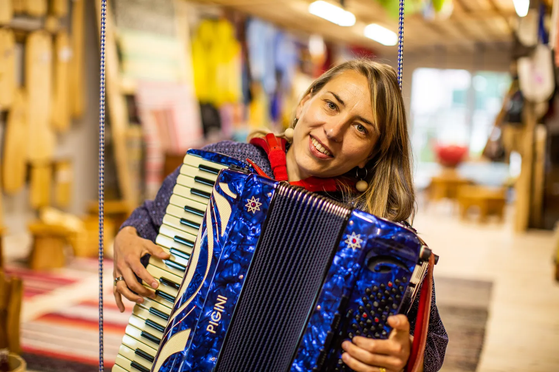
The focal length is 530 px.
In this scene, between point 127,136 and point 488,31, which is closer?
point 127,136

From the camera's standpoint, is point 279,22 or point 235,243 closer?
point 235,243

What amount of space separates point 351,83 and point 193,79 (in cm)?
497

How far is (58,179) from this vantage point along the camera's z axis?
16.1ft

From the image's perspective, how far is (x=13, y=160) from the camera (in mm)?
4422

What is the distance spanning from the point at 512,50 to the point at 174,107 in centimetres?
366

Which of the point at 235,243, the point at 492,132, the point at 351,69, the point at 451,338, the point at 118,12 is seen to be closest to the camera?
the point at 235,243

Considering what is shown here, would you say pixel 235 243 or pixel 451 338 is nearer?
pixel 235 243

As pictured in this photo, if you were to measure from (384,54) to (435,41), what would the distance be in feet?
5.63

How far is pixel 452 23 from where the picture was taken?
314 inches

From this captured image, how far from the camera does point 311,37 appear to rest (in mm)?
9469

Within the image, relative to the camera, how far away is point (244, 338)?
118 centimetres

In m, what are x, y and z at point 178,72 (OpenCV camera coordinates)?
(-1.07, -1.21, 5.58)

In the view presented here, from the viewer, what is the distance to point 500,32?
8875 mm

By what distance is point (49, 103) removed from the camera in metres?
4.70

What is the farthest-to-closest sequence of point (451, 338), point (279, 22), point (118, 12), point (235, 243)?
point (279, 22) > point (118, 12) > point (451, 338) > point (235, 243)

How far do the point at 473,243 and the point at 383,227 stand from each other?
5.20m

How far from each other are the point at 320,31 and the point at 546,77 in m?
4.45

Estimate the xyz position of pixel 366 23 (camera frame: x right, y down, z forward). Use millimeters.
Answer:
(1332, -2509, 8109)

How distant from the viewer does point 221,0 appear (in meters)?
6.56

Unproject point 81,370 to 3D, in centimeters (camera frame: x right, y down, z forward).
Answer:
(-91, 85, 244)

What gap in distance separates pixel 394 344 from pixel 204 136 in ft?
18.6

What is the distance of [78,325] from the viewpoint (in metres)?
2.99
